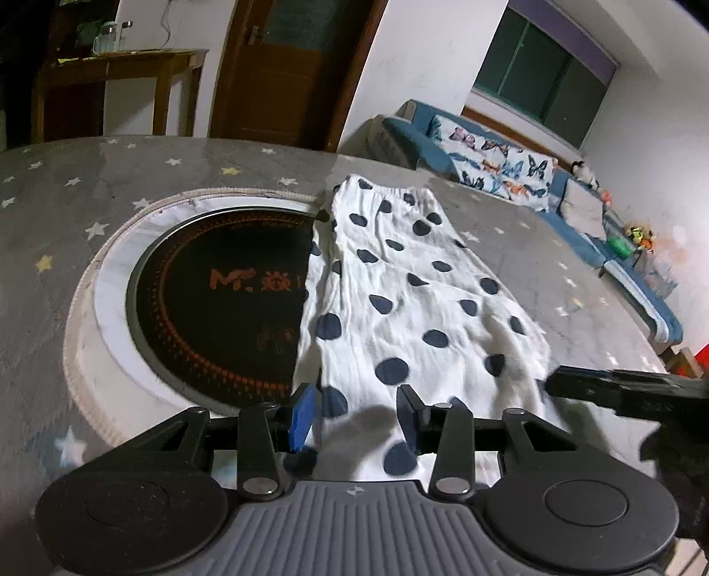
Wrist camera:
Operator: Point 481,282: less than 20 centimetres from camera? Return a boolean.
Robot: False
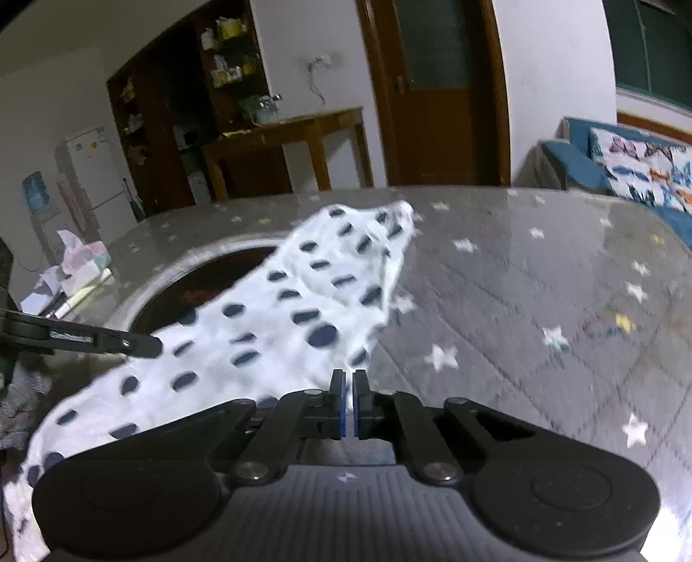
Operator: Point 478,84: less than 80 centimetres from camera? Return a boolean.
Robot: False
